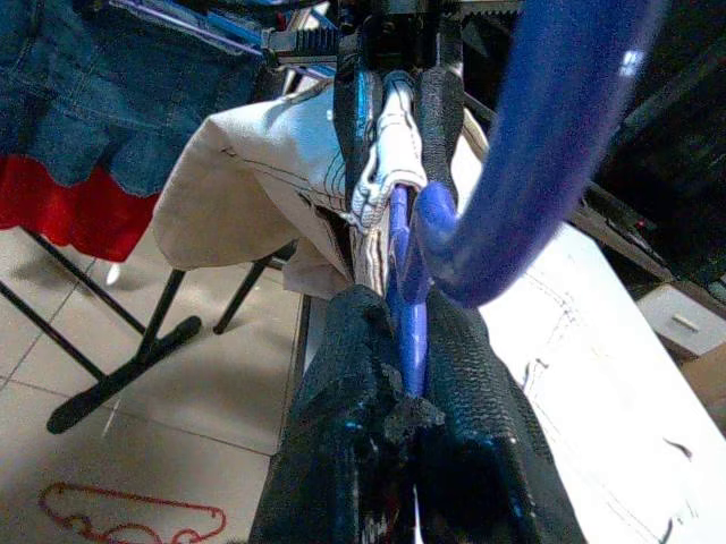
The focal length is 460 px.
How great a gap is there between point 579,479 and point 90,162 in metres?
0.603

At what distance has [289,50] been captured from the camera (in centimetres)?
18.7

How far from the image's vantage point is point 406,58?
0.155 meters

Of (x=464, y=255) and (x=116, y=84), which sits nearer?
(x=464, y=255)

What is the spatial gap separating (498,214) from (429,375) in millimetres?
26

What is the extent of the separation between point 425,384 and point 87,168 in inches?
24.26

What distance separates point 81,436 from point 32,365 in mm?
172

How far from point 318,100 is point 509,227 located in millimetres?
141

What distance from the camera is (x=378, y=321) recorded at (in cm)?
7.3

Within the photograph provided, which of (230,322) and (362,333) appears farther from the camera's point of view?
(230,322)

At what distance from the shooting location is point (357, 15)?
158 mm

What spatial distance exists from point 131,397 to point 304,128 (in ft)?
3.056

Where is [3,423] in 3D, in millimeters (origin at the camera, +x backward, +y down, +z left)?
(-797, 276, 628)

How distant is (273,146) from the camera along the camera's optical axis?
185 millimetres

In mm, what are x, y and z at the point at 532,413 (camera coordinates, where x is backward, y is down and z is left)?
(-62, 20, -23)

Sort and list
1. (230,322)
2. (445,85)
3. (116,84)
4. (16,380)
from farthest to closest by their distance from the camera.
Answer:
(230,322) → (16,380) → (116,84) → (445,85)

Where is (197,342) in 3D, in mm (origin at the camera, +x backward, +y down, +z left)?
(-1097, 185, 396)

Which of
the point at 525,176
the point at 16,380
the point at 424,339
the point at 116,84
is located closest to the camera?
the point at 525,176

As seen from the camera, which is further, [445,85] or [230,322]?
[230,322]

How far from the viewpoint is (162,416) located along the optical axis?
931mm

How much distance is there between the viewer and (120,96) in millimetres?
527

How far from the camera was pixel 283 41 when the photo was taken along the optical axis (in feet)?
0.617

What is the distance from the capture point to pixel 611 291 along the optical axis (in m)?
0.844
